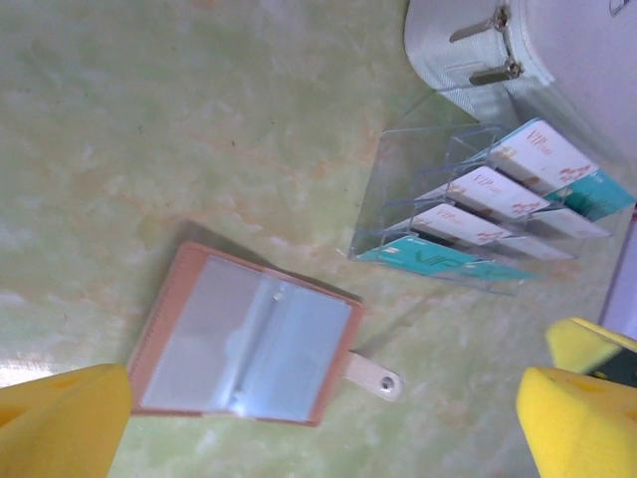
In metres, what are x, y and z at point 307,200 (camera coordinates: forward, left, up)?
(0.276, 0.008, 0.027)

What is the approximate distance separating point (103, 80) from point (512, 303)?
1.460ft

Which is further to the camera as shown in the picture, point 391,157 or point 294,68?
point 391,157

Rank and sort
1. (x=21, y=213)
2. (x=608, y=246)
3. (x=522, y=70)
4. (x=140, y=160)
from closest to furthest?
(x=21, y=213), (x=140, y=160), (x=522, y=70), (x=608, y=246)

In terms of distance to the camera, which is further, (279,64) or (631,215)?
(631,215)

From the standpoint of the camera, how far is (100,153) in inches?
7.98

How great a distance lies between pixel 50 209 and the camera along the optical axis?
0.20 meters

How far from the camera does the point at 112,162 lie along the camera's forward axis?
206mm

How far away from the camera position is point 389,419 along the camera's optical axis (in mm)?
365

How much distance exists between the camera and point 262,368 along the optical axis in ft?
0.88

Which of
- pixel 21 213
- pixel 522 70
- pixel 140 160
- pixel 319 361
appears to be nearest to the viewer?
pixel 21 213

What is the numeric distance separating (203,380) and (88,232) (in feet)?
0.37

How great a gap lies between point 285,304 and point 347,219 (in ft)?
0.26

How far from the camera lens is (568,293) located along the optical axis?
52.3 centimetres

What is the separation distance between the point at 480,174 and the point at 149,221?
0.20 metres

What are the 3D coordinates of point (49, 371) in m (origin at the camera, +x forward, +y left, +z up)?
(0.206, 0.143, -0.071)

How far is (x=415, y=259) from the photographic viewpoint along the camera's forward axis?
0.31 metres

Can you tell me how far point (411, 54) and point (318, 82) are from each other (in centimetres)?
8.4

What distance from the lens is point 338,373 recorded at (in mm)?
311

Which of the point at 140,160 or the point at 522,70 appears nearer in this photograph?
the point at 140,160

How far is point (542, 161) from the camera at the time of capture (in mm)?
249

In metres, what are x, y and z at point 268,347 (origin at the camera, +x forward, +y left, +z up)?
(0.268, 0.035, -0.074)

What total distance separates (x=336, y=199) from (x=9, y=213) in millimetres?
193
